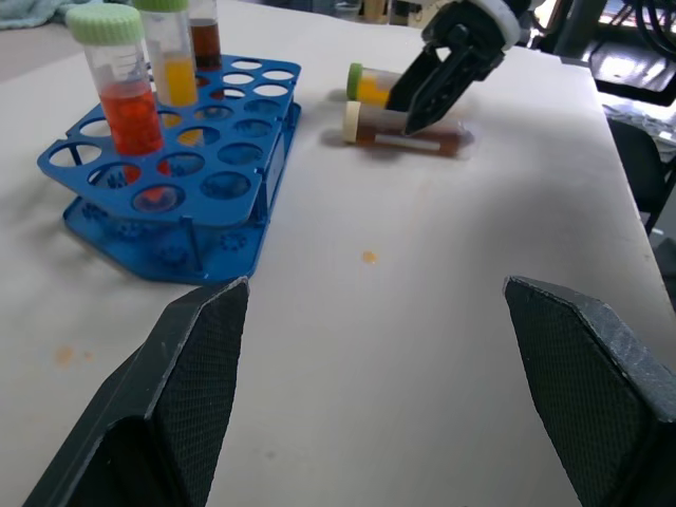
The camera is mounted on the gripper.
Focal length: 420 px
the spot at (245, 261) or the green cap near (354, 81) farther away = green cap near (354, 81)
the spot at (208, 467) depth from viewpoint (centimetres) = 7.2
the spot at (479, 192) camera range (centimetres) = 32.4
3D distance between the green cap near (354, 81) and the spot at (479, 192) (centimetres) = 18.9
